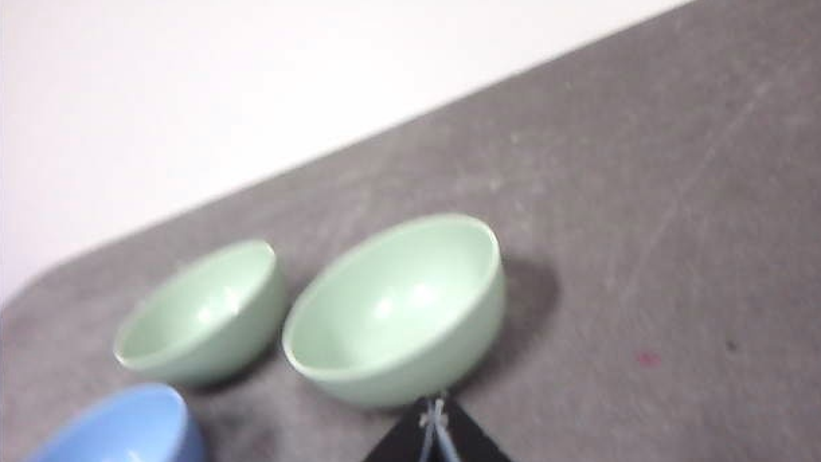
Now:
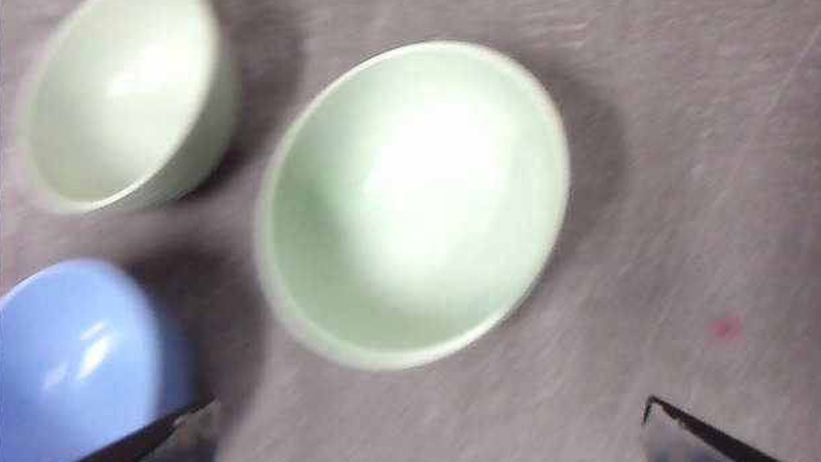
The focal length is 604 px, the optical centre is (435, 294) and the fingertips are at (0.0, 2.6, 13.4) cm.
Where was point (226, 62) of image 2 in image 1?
[277, 277]
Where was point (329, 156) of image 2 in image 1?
[339, 313]
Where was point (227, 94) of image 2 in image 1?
[274, 299]
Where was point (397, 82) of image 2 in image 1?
[389, 259]
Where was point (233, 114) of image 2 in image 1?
[275, 318]
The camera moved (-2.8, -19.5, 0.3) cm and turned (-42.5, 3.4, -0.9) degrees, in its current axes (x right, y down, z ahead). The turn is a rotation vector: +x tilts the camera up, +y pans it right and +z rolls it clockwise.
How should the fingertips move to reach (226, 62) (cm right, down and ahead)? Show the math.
In image 1: (277, 277)
Lens distortion: small
Without the rotation = (277, 277) rotated by (42.5, -3.4, 0.9) degrees = (169, -304)
Parallax in y = -304 - 62 = -366 px
Pixels from centre = -304 - 294 = -598 px
Depth = (focal length · move down - pixels from centre · move ahead) / parallax = (604 · (-19.5) - (-598) · 0.3) / (-366) = (-11778 - (-179.4)) / (-366) = -11598.6 / (-366) = 31.7 cm
Right of the camera = (x - centre x) · depth / focal length = (226 - 435) · 31.7 / 604 = -11.0 cm
Down from the camera = (y - centre y) · depth / focal length = (62 - 294) · 31.7 / 604 = -12.2 cm
From the fingertips = (right, down, depth) - fingertips = (-11.0, -12.2, 31.7) - (0.0, 2.6, 13.4) = (-11.0, -14.8, 18.3) cm
If I closed now, would that point be between the fingertips? no
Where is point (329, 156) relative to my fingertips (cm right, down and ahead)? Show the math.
In image 1: (339, 313)
Lens distortion: small
Without the rotation = (339, 313) rotated by (42.5, -3.4, 0.9) degrees = (267, -232)
Parallax in y = -232 - 156 = -388 px
Pixels from centre = -232 - 294 = -526 px
Depth = (focal length · move down - pixels from centre · move ahead) / parallax = (604 · (-19.5) - (-526) · 0.3) / (-388) = (-11778 - (-157.8)) / (-388) = -11620.2 / (-388) = 29.9 cm
Right of the camera = (x - centre x) · depth / focal length = (329 - 435) · 29.9 / 604 = -5.2 cm
Down from the camera = (y - centre y) · depth / focal length = (156 - 294) · 29.9 / 604 = -6.8 cm
From the fingertips = (right, down, depth) - fingertips = (-5.2, -6.8, 29.9) - (0.0, 2.6, 13.4) = (-5.2, -9.4, 16.5) cm
If I closed now, would that point be between the fingertips? no
